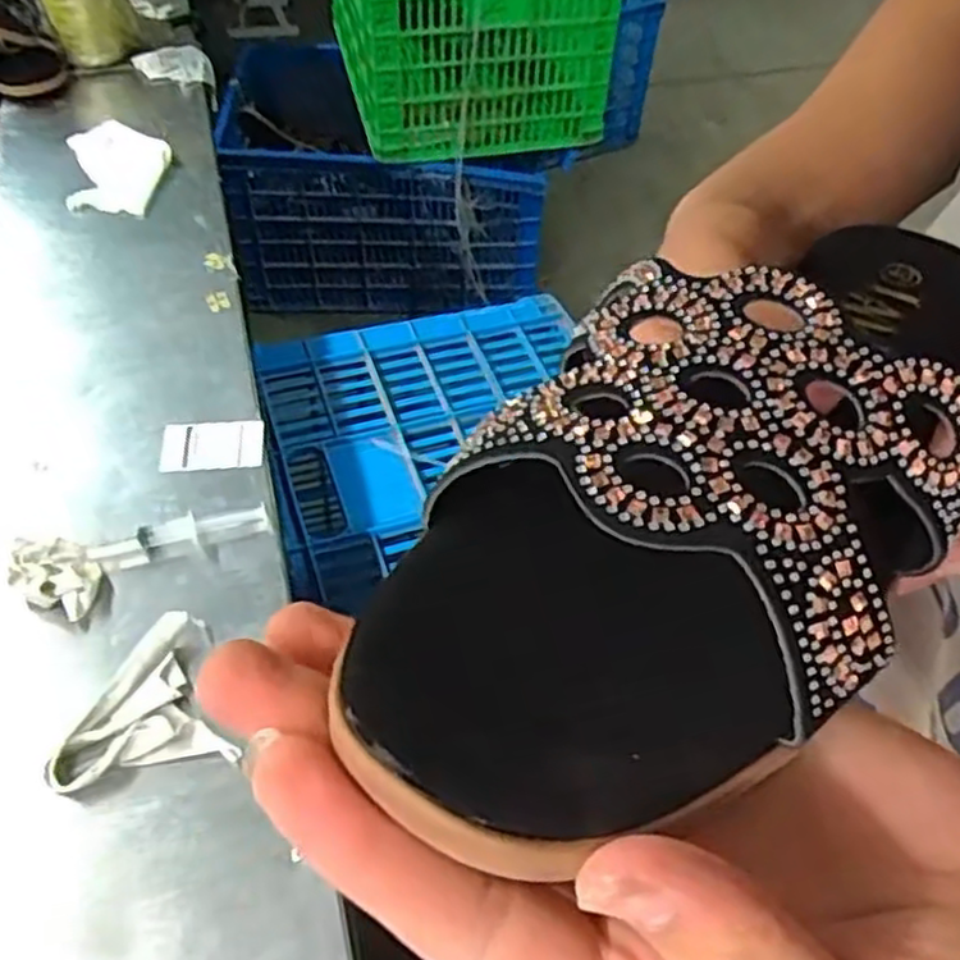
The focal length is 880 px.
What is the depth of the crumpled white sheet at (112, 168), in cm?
98.7
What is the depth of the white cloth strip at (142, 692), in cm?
57.7
